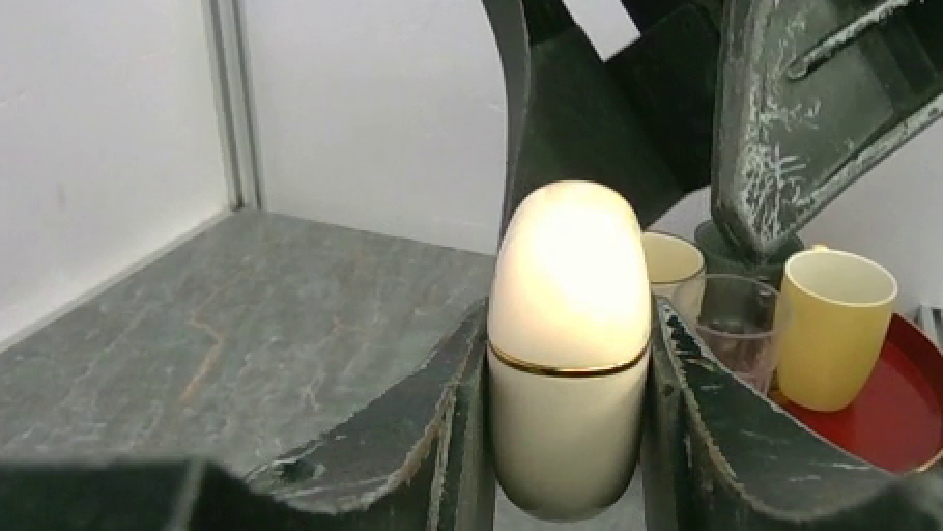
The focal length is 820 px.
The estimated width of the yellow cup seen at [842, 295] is 6.5 cm.
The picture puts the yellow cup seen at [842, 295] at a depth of 60.7 cm.
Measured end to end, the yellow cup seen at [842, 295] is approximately 12.0 cm.
